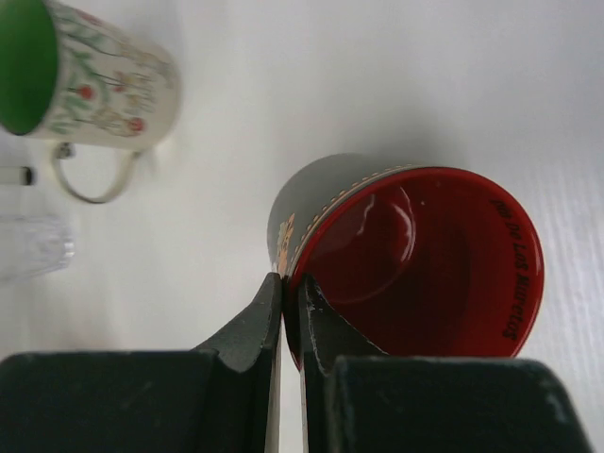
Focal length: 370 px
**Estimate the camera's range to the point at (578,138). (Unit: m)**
Its depth is about 0.215m.

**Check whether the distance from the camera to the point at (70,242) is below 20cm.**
No.

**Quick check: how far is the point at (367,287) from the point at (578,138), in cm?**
Straight line: 15.2cm.

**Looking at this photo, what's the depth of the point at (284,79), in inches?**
Roughly 11.5in.

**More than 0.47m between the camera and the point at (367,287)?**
No.

